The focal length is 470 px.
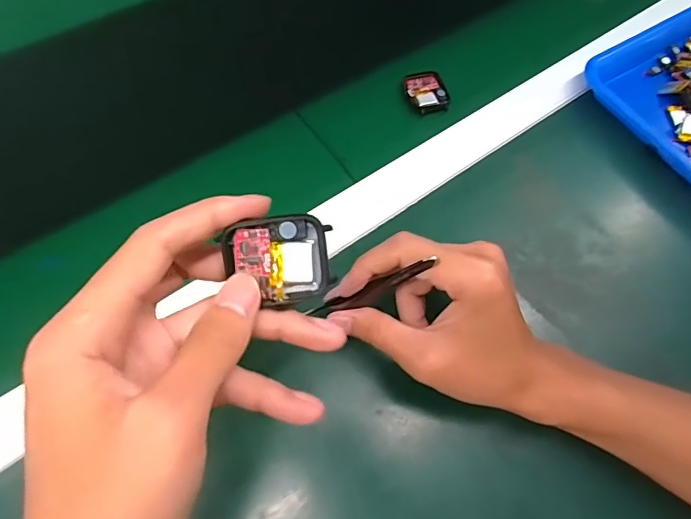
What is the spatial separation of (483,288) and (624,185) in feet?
0.820

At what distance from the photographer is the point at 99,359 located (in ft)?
0.526

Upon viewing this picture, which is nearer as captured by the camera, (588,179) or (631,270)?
(631,270)

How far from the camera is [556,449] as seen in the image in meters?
0.302

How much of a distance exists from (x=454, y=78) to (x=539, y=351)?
0.508 m

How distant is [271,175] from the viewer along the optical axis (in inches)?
16.02

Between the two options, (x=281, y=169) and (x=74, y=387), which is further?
(x=281, y=169)

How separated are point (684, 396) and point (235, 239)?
28.2 cm

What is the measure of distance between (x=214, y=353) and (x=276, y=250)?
0.051 meters

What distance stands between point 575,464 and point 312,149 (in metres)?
0.297

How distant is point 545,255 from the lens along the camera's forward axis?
1.212ft

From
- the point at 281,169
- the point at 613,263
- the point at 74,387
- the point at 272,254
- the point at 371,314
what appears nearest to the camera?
the point at 74,387

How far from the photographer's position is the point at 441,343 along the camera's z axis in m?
0.267

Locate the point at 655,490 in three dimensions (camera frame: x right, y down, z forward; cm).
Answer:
(18.5, 13.6, 29.3)

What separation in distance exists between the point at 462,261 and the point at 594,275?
16.5 centimetres

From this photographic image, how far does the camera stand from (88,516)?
14.2 cm

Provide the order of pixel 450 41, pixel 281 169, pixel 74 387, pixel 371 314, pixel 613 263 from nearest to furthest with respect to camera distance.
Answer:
pixel 74 387
pixel 371 314
pixel 613 263
pixel 281 169
pixel 450 41

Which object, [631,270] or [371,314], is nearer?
[371,314]

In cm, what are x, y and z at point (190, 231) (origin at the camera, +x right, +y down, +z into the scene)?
(-6.0, -1.1, 18.3)

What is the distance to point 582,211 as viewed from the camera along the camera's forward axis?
1.275 feet

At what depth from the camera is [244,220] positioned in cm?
19.6

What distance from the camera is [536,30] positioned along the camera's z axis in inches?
21.78

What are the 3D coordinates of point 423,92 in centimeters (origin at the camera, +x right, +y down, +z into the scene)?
(7.2, -15.6, 42.5)
